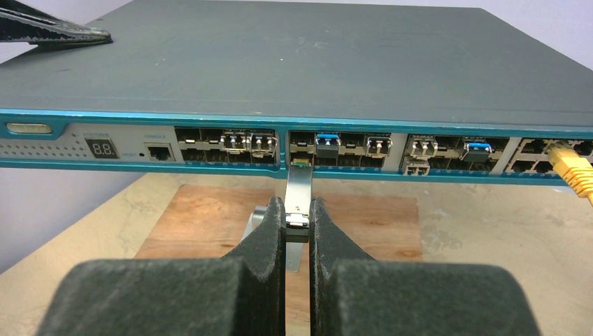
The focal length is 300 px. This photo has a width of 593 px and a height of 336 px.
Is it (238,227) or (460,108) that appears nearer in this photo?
(460,108)

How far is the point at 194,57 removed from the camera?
23.5cm

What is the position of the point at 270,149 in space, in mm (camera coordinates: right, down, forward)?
(-17, -13, 171)

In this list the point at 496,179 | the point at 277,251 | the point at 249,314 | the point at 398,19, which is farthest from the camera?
the point at 398,19

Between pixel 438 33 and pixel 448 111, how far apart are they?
15.7cm

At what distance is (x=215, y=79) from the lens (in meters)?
0.20

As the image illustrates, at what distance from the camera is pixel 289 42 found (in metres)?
0.26

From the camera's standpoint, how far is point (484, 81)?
0.21 metres

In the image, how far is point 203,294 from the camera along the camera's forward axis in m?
0.03

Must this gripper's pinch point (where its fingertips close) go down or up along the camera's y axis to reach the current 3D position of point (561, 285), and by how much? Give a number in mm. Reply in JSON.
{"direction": "down", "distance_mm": 118}

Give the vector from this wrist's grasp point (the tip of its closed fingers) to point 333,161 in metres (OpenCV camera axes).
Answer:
(0.021, -0.033, 0.035)

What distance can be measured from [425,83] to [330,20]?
0.16 meters

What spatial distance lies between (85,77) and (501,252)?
0.51 metres

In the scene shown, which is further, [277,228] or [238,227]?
[238,227]

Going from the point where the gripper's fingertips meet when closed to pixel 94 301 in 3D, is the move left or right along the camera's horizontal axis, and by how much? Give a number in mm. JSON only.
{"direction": "left", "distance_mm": 20}

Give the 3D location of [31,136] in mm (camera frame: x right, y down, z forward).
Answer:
(-159, -21, 176)

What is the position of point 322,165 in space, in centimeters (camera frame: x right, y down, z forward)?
(1.2, -0.4, 18.6)

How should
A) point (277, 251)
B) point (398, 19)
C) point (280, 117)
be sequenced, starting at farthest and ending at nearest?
point (398, 19) → point (280, 117) → point (277, 251)

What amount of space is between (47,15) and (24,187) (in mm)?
405

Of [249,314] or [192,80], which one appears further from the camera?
[192,80]

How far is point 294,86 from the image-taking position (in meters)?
0.20

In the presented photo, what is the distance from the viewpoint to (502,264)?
411 mm

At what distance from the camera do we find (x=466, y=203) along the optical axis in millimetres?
493

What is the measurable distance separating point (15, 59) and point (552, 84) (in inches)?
15.26

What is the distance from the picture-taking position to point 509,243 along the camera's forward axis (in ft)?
1.41

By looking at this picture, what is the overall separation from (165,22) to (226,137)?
0.21 metres

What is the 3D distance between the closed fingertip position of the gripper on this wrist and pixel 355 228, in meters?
0.34
